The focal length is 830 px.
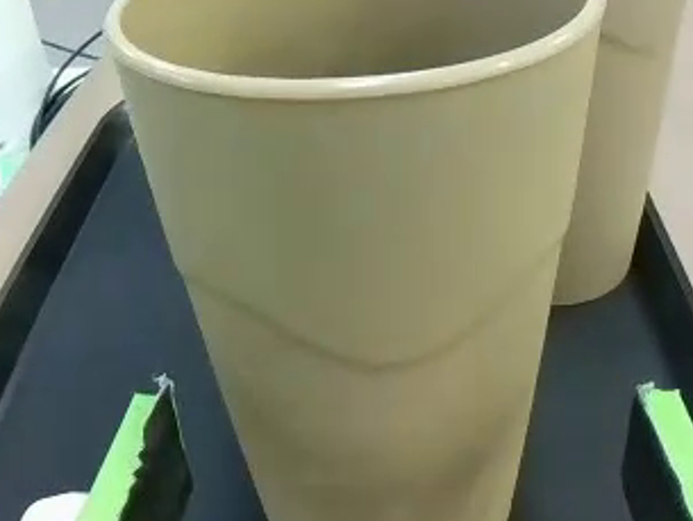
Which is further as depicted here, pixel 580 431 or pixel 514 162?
pixel 580 431

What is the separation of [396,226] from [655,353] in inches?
6.87

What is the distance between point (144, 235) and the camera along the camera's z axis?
362 millimetres

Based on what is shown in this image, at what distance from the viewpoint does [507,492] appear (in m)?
0.186

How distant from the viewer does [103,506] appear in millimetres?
110

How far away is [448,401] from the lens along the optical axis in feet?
0.475

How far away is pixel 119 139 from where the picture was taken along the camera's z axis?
1.432 feet

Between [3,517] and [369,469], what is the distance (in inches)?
5.69

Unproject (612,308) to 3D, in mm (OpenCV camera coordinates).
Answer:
(93, 18, 281)

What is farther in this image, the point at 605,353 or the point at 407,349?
the point at 605,353

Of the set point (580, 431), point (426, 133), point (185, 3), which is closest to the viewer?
point (426, 133)

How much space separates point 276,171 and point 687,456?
0.074 m

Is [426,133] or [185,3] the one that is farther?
[185,3]

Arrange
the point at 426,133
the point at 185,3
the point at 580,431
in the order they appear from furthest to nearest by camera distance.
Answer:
the point at 580,431 > the point at 185,3 > the point at 426,133

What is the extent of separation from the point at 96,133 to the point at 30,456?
8.36 inches

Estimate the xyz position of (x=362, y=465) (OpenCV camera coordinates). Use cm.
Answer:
(0.3, 3.9, 15.4)

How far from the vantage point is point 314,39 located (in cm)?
16.4

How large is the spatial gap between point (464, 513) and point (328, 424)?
1.79 inches

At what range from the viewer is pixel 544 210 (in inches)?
5.08

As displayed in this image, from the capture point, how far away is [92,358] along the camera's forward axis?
0.970ft

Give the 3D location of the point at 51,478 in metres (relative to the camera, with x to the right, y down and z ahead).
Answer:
(-0.095, 0.071, 0.250)

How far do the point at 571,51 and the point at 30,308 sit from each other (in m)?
0.265

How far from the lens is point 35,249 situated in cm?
33.6
